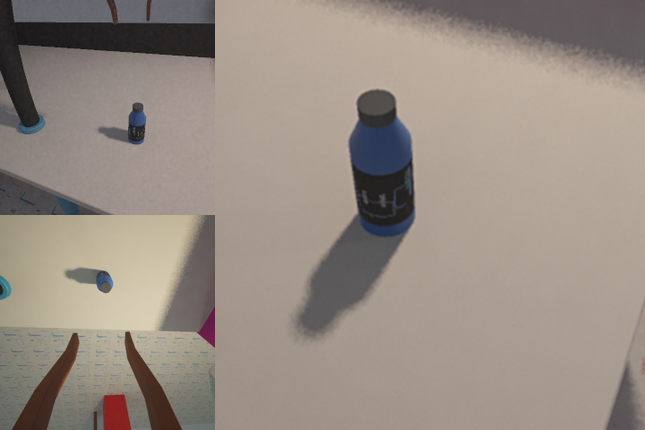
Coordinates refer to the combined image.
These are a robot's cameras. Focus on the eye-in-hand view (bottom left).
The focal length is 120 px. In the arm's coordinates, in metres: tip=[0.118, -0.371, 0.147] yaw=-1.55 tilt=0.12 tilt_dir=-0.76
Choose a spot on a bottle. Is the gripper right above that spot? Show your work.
Bottle: pixel (104, 282)
Spot straight below the gripper: (98, 286)
Offset right in the image ≈ 0.017 m
Offset up in the image ≈ 0.019 m
Image right, in the arm's axes = (cos(yaw), sin(yaw)) = (cos(-1.55), sin(-1.55)) = (0.021, -1.000)
Image up, in the arm's axes = (-sin(yaw), cos(yaw)) = (1.000, 0.021)
Move = offset right · image right + offset up · image up = 0.017 · (0.021, -1.000) + 0.019 · (1.000, 0.021) = (0.019, -0.017) m
New position = tip + move = (0.118, -0.371) + (0.019, -0.017) = (0.137, -0.388) m
Length of the move = √(0.019² + (-0.017)²) = 0.025 m
Lined up (within 0.02 m)? 0.025 ≥ 0.02, so no
